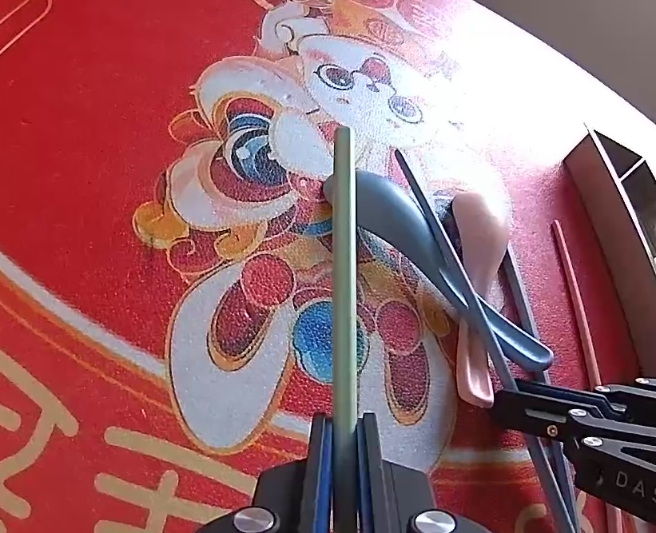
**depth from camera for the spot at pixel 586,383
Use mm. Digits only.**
255

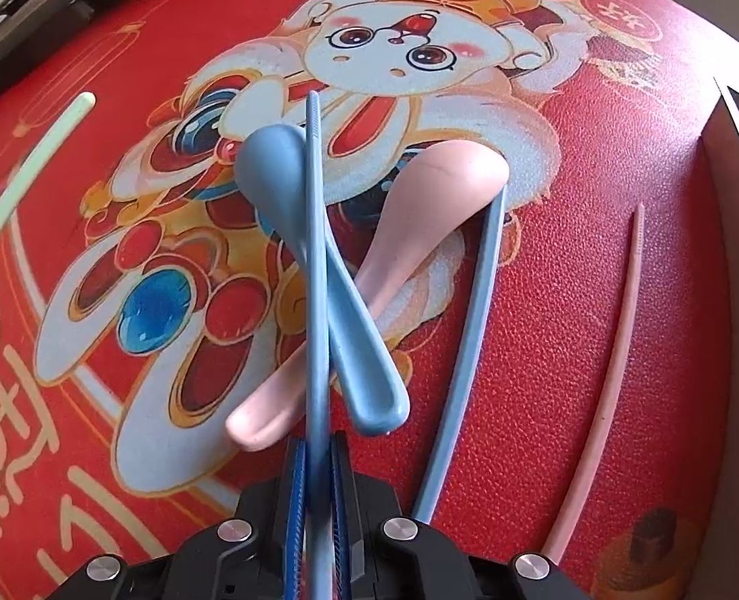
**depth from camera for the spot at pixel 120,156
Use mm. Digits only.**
196

